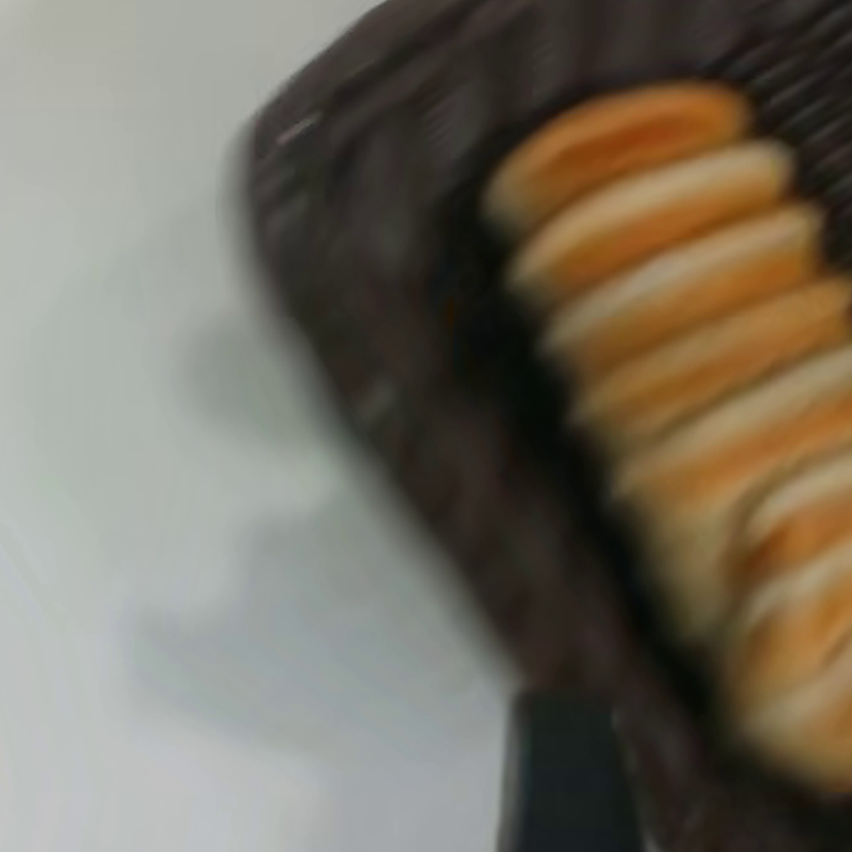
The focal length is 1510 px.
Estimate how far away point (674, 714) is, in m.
0.29
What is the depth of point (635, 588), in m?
0.32
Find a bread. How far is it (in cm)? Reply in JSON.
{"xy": [617, 137], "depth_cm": 31.1}
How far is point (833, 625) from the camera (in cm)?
29.4
